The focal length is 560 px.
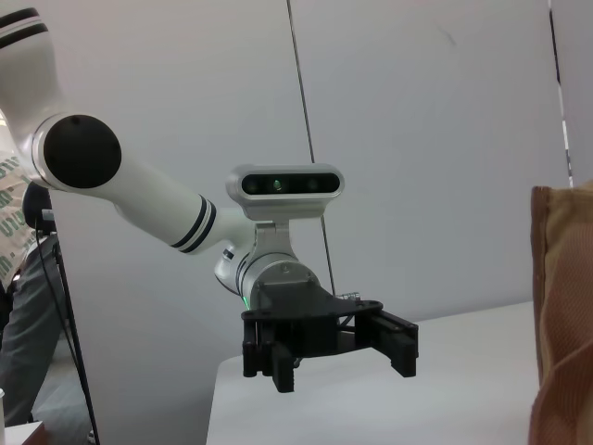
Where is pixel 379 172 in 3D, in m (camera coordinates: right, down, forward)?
(0.120, -0.080, 0.880)

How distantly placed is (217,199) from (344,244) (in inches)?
8.24

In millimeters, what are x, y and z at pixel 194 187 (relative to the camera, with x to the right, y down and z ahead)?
(-165, -55, 850)

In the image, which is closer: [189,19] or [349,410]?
[349,410]

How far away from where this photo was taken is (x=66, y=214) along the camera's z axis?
0.83 meters

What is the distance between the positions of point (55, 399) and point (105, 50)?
242.2 cm

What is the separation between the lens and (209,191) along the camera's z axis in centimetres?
85.4

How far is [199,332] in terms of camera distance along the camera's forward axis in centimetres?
86.6

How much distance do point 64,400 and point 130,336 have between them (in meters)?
2.18

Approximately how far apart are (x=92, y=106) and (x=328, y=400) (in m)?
0.54

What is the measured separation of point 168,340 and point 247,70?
16.81 inches

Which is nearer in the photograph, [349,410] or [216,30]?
[349,410]

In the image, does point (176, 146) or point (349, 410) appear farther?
point (176, 146)

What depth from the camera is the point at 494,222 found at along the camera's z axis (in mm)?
905

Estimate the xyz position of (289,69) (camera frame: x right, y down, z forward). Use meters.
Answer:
(-0.020, -0.233, 0.853)

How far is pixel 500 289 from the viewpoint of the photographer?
2.999 ft

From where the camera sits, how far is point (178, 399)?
2.855 feet

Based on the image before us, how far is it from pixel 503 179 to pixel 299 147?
0.33 meters

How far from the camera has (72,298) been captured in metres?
0.85

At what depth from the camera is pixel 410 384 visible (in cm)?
65.5

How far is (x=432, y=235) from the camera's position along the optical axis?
89.6 centimetres
